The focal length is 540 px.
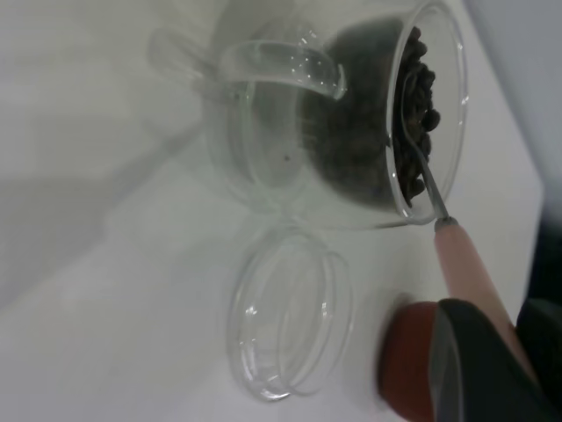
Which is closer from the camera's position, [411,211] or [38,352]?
[38,352]

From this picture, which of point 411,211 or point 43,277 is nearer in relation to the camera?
point 43,277

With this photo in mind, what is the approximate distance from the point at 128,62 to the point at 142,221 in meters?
0.057

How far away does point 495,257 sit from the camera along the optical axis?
2.168ft

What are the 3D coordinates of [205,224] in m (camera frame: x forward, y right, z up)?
(0.231, -0.035, -0.003)

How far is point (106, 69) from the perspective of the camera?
18.4cm

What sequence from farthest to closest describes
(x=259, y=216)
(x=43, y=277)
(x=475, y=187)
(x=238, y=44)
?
1. (x=475, y=187)
2. (x=259, y=216)
3. (x=238, y=44)
4. (x=43, y=277)

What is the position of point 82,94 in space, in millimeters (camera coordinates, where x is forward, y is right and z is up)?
(177, -67, 40)

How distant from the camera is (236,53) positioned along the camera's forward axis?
22.2 centimetres

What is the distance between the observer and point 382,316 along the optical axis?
39.5 cm

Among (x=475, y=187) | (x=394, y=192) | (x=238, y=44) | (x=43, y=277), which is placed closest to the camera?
(x=43, y=277)

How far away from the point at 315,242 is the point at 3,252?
176 mm

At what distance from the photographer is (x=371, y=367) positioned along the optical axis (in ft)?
1.270

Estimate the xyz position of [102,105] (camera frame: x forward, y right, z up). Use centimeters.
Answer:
(18.4, -6.3, 3.8)

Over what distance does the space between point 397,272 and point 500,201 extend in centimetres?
29.7

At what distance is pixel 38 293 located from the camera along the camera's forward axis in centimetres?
17.2

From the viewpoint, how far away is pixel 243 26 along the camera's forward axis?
23.7cm

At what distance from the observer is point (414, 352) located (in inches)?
14.79

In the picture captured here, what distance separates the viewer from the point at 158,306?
0.215 meters

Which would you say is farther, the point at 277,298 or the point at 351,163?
the point at 277,298

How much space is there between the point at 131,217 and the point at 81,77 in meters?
0.052

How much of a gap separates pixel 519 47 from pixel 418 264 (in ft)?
0.858

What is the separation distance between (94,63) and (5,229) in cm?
6.1
